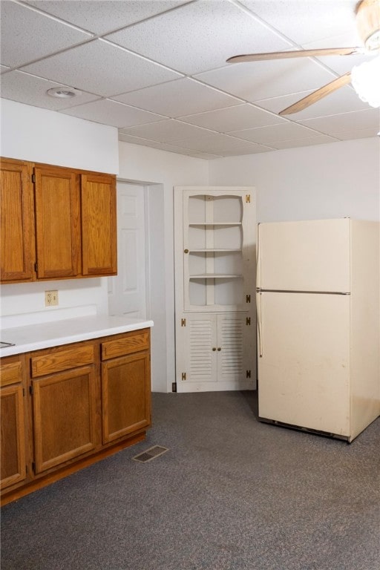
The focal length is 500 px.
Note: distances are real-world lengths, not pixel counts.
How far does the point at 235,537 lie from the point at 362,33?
2340 millimetres

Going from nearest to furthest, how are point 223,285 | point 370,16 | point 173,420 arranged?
point 370,16 → point 173,420 → point 223,285

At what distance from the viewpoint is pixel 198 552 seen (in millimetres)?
2379

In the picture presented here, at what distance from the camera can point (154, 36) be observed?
221cm

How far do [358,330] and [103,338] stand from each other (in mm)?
1881

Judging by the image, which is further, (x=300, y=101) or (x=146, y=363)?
(x=146, y=363)

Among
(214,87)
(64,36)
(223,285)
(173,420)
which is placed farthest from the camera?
(223,285)

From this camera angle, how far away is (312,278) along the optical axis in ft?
12.2

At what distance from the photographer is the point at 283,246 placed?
3846 mm

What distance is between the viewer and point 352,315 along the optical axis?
362cm

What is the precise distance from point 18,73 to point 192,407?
3.02m

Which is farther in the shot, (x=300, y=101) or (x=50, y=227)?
(x=50, y=227)

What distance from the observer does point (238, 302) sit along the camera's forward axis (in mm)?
5191

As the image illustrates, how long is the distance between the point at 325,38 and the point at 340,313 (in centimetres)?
196

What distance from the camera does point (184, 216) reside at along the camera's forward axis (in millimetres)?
4879

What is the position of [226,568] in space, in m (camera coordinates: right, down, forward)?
(0.17, 1.29, 2.26)

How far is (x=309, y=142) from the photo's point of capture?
445 centimetres

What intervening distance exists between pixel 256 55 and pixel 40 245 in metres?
1.97

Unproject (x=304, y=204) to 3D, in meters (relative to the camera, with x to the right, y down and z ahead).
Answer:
(1.08, -0.76, 4.70)

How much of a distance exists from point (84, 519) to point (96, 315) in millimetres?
1647

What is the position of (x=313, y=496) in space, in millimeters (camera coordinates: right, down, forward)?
(719, 1228, 2893)

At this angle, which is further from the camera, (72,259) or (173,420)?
(173,420)

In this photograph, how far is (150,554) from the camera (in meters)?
2.37
